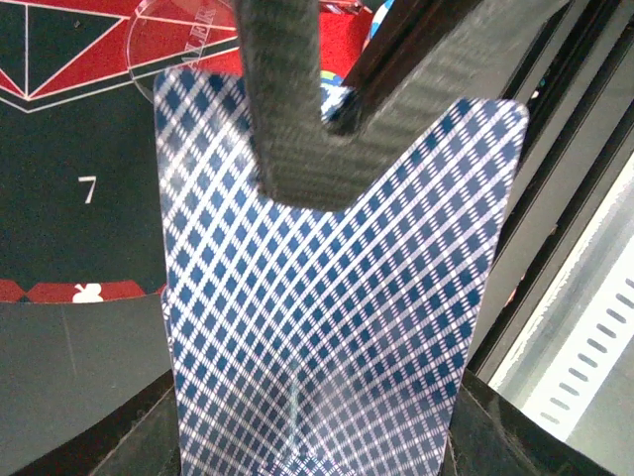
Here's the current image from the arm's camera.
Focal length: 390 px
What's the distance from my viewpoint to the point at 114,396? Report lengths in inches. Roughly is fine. ~8 inches.
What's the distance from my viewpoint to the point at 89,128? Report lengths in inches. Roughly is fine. ~7 inches.
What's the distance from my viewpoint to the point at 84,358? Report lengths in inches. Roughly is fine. ~8 inches.
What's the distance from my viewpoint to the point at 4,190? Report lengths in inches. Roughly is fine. ~7 inches.
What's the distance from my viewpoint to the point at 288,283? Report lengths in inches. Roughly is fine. ~3 inches.
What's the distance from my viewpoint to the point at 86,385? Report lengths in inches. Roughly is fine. ~8 inches.
